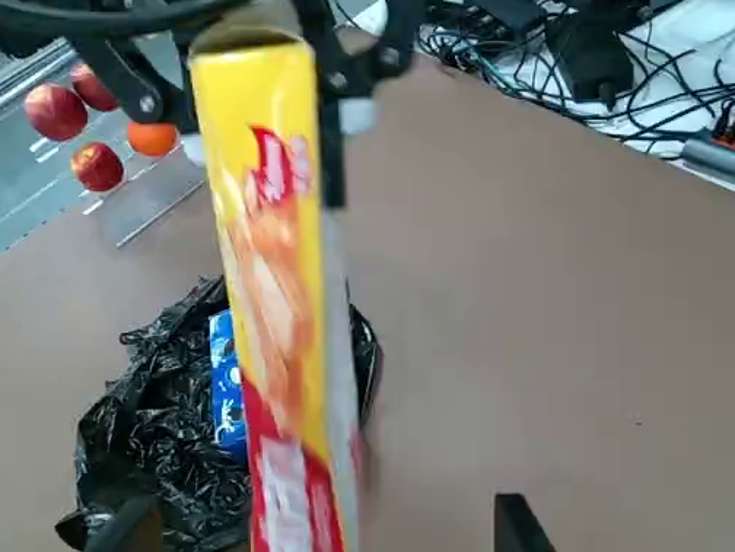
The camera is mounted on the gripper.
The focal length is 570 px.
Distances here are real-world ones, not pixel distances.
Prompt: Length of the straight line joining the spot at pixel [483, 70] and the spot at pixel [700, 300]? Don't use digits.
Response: Fifty-one centimetres.

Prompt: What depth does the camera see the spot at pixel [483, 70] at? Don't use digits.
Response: Ninety-two centimetres.

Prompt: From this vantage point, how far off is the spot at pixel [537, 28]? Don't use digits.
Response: Ninety-one centimetres.

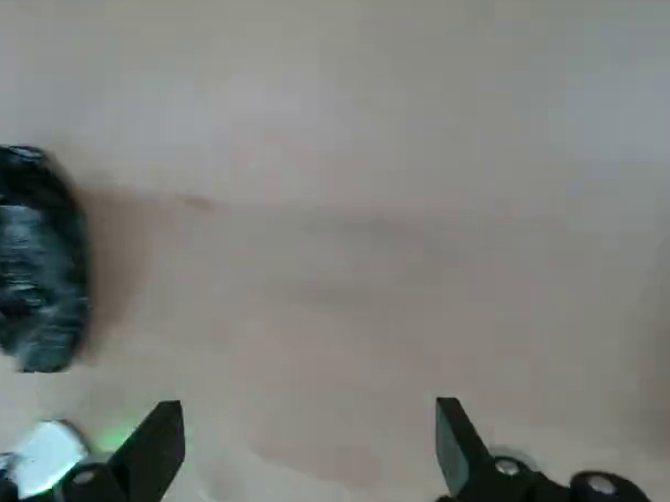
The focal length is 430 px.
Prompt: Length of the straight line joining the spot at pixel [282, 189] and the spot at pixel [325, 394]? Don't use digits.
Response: Twenty-eight centimetres.

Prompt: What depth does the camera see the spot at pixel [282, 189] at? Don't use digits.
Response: Fifty-five centimetres.

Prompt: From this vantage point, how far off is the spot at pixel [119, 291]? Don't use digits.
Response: Seventy centimetres.

